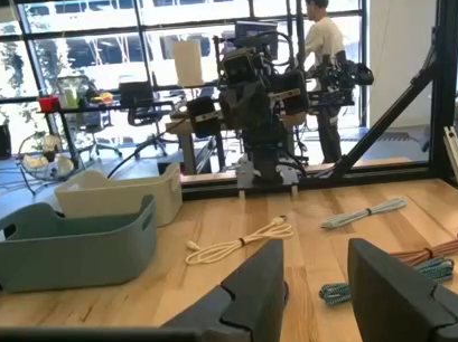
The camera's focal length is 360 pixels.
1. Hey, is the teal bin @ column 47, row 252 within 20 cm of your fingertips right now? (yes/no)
no
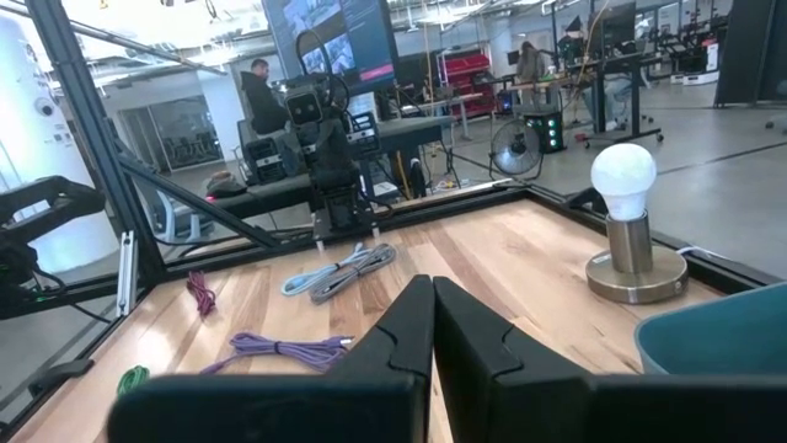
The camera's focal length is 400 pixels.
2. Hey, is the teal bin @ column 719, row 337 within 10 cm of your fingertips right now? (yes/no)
no
